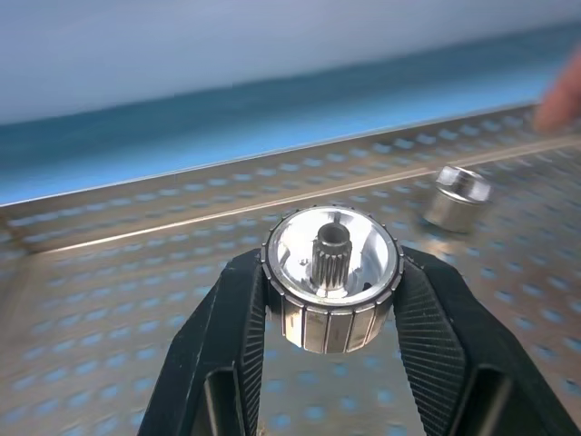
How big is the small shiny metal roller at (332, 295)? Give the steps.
Physical span ≈ 3.9 cm
Endpoints: (332, 206), (332, 352)
Apparent span = 352 - 206 = 146 px
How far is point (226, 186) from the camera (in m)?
0.243
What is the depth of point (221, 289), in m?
0.076
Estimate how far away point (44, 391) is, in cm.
17.8
